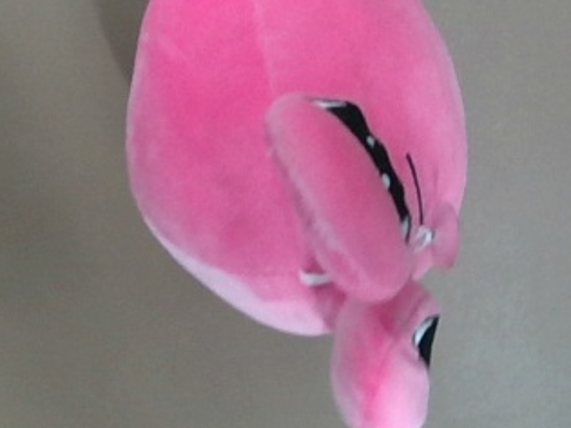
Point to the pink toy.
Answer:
[260,120]

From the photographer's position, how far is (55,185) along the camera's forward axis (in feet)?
1.288

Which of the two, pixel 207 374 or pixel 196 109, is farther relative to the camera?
pixel 207 374

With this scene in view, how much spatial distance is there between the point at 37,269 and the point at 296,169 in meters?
0.285

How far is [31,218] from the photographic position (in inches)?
15.89

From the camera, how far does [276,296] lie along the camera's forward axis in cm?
25.0

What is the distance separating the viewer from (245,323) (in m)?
0.429

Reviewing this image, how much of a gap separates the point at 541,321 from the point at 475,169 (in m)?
0.111

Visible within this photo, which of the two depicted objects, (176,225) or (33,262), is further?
(33,262)

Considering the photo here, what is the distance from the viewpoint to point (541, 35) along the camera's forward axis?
13.31 inches

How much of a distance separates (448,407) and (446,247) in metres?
0.203

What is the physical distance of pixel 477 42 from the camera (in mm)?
342

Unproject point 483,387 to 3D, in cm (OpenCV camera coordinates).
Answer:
(12.5, 11.0, 44.2)

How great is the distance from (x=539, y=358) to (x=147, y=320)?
242 millimetres

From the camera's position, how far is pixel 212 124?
0.238 meters

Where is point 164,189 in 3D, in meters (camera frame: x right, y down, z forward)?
(-0.045, -0.009, 0.260)

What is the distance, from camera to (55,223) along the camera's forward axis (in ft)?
1.326

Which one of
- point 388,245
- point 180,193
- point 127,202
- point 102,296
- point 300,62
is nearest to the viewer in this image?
point 388,245
